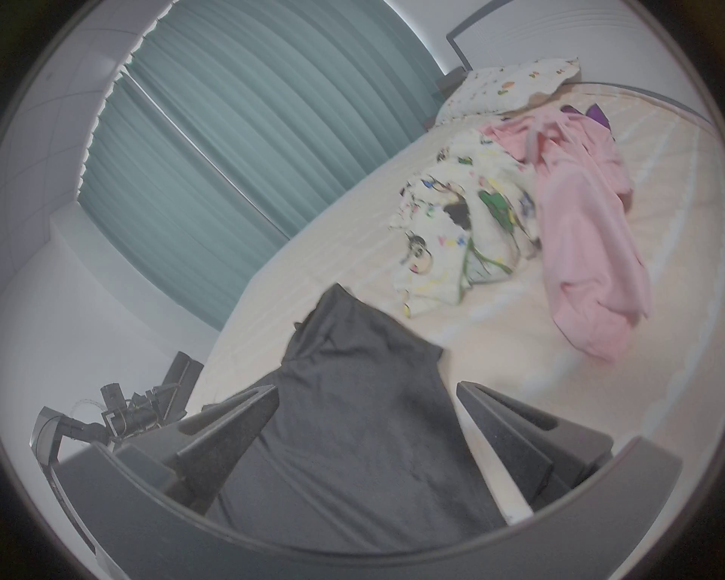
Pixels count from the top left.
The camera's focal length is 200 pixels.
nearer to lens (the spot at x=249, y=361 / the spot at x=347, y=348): the spot at x=347, y=348
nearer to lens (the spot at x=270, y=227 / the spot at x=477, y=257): the spot at x=477, y=257
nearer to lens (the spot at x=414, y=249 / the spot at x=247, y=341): the spot at x=414, y=249
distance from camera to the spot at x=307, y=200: 137 cm
